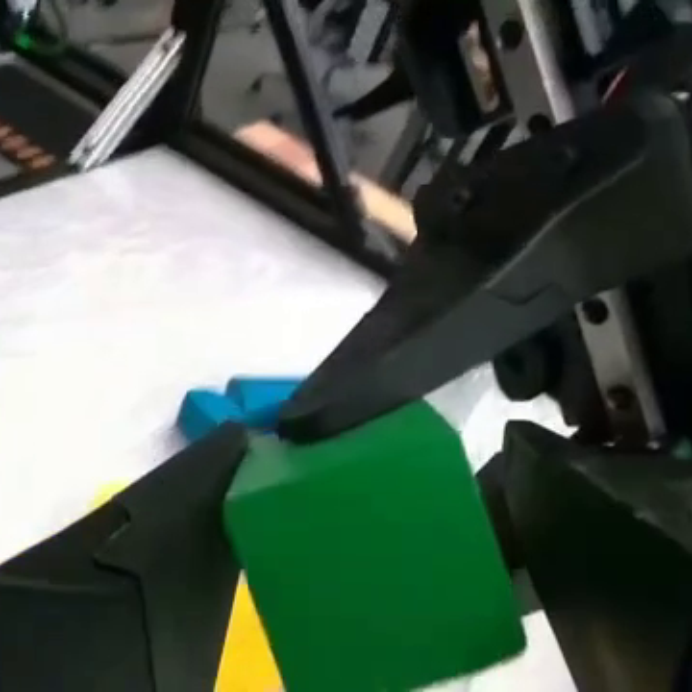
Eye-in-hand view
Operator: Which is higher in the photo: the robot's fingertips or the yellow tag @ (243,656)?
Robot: the robot's fingertips
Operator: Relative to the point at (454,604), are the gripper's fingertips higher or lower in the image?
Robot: higher
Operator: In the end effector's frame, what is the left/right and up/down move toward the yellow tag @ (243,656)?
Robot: 39 mm to the left, 166 mm down
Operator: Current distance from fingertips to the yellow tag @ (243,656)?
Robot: 202 mm
